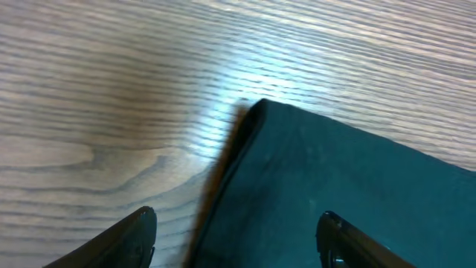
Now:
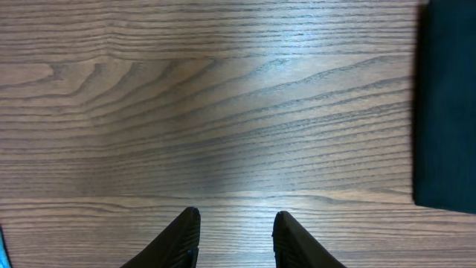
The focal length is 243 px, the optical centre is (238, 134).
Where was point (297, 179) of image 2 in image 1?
out of view
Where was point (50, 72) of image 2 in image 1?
[88, 157]
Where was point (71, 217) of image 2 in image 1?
out of view
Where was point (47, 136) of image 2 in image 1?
[44, 249]
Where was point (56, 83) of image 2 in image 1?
[90, 173]
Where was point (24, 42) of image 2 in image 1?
[64, 112]
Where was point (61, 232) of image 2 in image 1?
out of view
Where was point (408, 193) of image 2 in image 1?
out of view
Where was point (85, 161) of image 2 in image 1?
out of view
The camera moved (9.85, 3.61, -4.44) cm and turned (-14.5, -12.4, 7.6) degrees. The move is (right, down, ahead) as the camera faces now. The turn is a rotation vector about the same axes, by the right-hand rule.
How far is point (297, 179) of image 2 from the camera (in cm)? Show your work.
In image 1: out of view, so can't triangulate
Estimated depth ≈ 22.2 cm
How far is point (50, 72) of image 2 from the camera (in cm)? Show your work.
In image 1: (88, 157)
Lens distortion: small
With the camera's turn undone = (88, 157) rotated by (14.5, 12.4, -7.6) degrees = (153, 110)
Shift in x = 153 − 50 = 103 px
Pixels from centre = 153 − 238 = -85 px
Depth = (focal length × move right − pixels from centre × move ahead) ÷ shift = (243 × 9.85 − (-85) × (-4.44)) ÷ 103 = (2393.55 − 377.4) ÷ 103 = 2016.15 ÷ 103 = 19.6 cm
